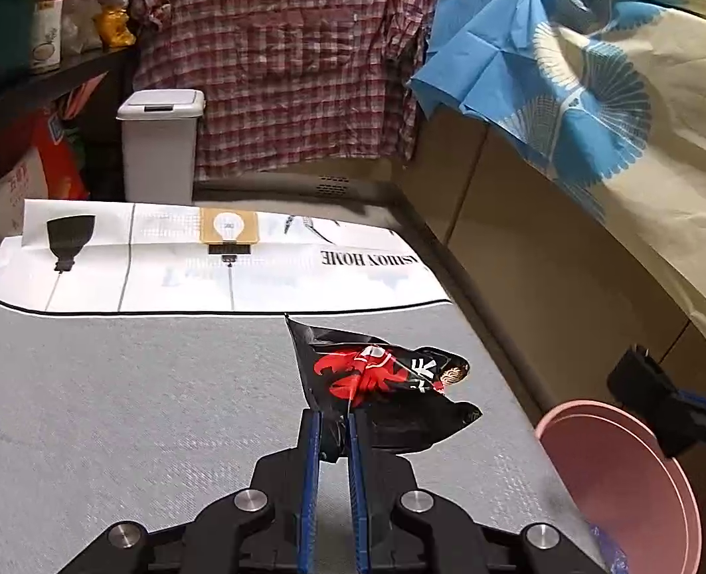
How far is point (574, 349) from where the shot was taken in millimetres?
609

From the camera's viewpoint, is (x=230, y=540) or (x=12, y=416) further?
(x=12, y=416)

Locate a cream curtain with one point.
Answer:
(701, 152)

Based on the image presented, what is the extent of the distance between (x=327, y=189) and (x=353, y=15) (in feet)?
1.856

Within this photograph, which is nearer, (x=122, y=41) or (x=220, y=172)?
(x=122, y=41)

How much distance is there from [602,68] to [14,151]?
90.1cm

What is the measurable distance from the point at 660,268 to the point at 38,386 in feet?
2.064

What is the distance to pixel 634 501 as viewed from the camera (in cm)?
35.7

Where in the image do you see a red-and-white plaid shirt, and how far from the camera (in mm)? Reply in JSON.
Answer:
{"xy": [289, 59], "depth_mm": 956}

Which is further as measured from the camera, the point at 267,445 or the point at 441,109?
the point at 441,109

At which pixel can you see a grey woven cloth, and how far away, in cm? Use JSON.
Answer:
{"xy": [103, 418], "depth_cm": 21.2}

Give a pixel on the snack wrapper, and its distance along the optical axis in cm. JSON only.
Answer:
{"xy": [375, 379], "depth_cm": 13.8}

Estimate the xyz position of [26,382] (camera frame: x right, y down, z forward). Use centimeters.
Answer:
(-22.3, 6.1, 20.8)

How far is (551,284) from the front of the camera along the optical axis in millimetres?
667

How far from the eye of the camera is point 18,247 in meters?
0.308

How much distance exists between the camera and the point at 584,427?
0.387 meters

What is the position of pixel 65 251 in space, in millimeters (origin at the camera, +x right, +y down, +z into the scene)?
(-272, -40, 320)

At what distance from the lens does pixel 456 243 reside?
0.968 m

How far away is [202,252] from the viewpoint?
0.363 meters

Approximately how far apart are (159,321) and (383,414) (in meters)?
0.229

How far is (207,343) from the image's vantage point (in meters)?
0.289
